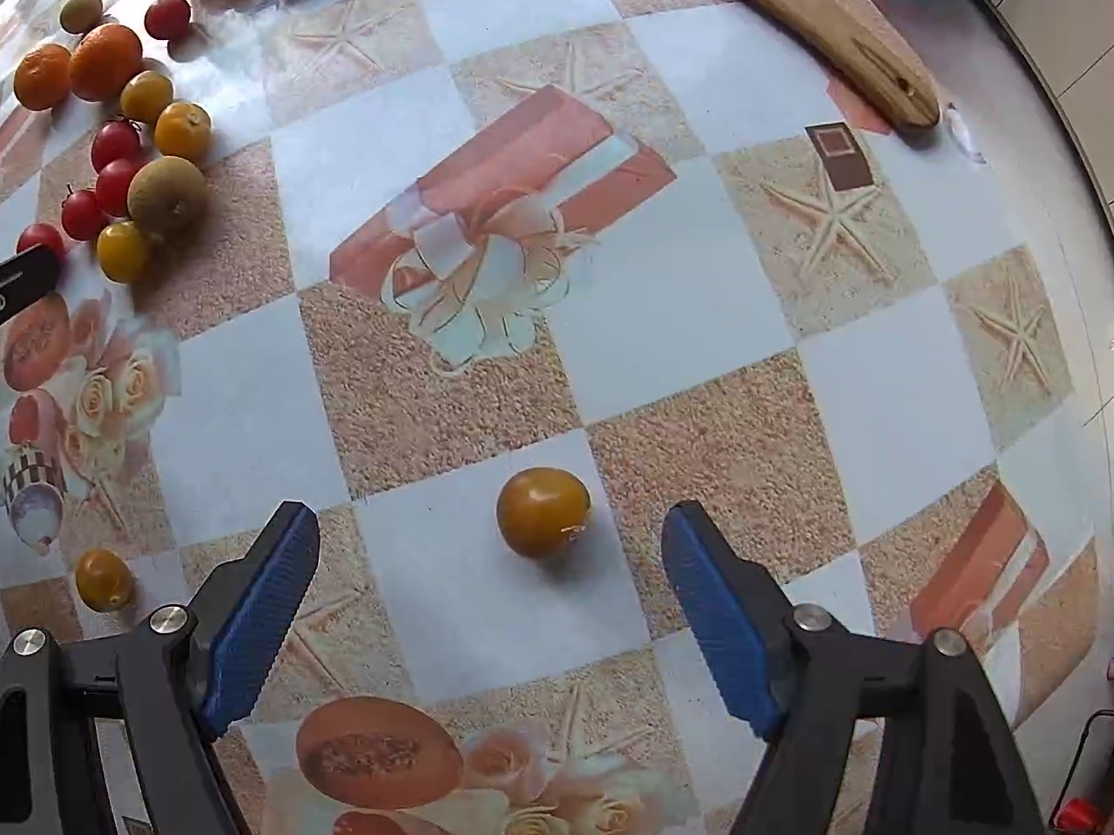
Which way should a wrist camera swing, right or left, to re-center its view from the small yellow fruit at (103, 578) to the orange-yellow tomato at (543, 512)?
right
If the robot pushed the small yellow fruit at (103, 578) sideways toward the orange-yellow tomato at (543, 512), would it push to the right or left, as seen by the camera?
right
